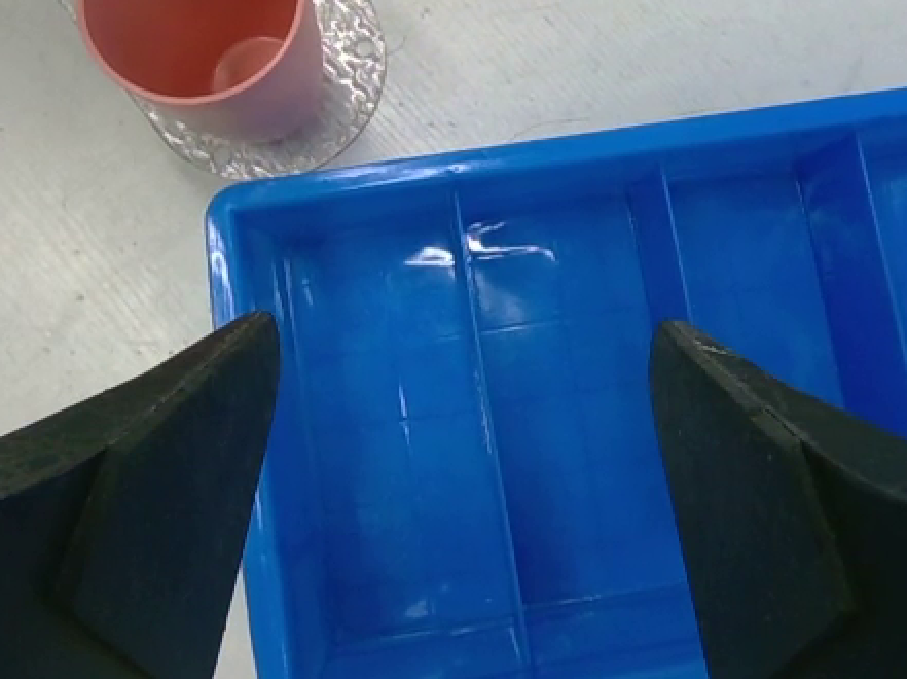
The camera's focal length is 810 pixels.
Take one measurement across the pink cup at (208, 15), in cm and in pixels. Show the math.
True size ≈ 8.1 cm
Endpoints: (79, 15), (315, 15)
Size in the image = 315 - 79 = 236 px
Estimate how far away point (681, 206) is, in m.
0.379
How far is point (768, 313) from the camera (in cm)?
37.4
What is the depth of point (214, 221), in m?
0.290
